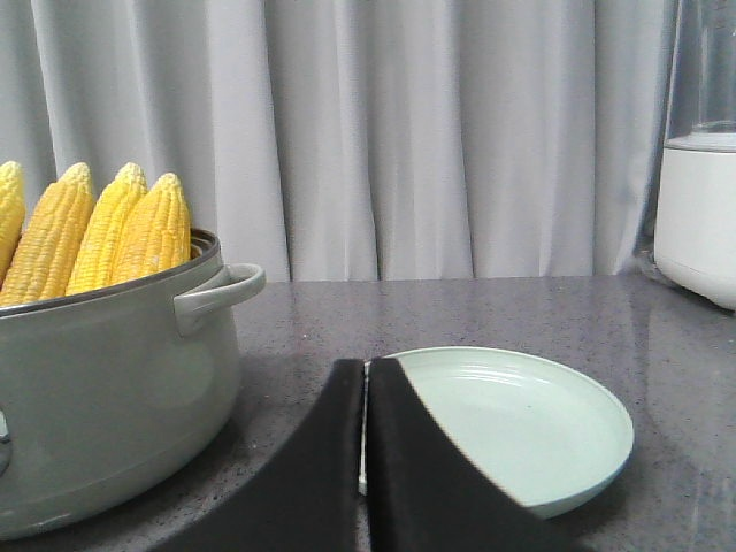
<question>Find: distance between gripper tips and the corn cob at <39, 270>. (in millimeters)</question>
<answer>Something like 363mm.</answer>
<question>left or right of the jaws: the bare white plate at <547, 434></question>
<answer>The answer is right.</answer>
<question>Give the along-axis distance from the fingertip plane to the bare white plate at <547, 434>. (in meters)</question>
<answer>0.20m more.</answer>
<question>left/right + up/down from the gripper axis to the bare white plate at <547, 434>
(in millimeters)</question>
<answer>It's 116mm right and 166mm down.</answer>
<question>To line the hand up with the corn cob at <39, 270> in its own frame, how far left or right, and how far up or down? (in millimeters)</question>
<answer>It's 225mm left and 82mm down in the gripper's frame.</answer>
